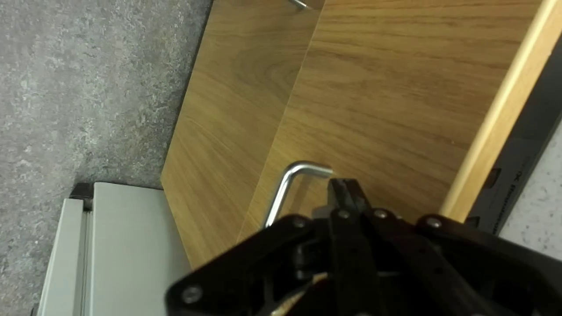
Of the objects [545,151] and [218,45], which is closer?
[545,151]

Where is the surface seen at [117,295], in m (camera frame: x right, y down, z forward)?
(-0.264, 0.219, 0.516)

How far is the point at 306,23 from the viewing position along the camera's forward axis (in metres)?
0.389

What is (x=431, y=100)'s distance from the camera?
0.149 meters

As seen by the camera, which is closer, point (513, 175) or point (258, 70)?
point (513, 175)

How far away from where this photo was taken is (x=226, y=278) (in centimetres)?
9.2

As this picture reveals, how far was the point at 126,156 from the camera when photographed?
906mm

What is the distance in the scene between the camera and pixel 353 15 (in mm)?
209

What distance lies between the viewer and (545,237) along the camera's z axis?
0.437 ft

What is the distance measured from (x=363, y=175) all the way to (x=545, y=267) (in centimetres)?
8.8

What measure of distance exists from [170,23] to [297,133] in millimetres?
760

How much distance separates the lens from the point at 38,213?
2.809ft

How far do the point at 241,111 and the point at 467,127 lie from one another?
390 millimetres

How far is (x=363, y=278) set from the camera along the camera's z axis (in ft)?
0.278

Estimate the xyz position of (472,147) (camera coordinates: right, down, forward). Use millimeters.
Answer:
(76, -4, 129)

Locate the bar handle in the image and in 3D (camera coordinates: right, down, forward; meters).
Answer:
[279,195], at (-0.002, 0.021, 0.187)

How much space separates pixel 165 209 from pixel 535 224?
2.679 ft
